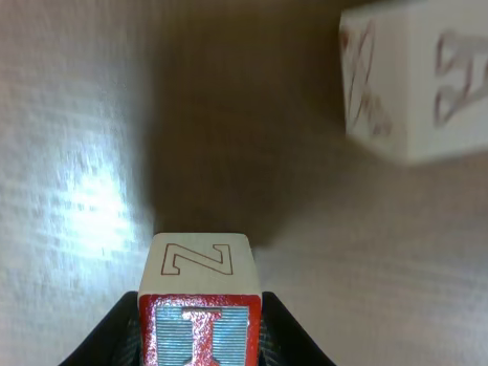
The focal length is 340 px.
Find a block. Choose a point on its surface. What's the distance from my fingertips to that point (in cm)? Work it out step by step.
Where the fingertips would meet: pixel (192, 309), depth: about 9.5 cm
Block: pixel (199, 294), depth: about 7.9 cm
Forward = object depth - fingertip depth = 7.9 - 9.5 = -1.6 cm
Right of the fingertips: about 0.2 cm
Down from the fingertips: about -0.9 cm
Straight-line distance = sqrt(forward^2 + right^2 + down^2) = sqrt((-1.6)^2 + 0.2^2 + (-0.9)^2) = 1.8 cm
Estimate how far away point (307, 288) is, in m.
0.116
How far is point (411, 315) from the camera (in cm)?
12.0
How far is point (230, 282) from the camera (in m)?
0.084
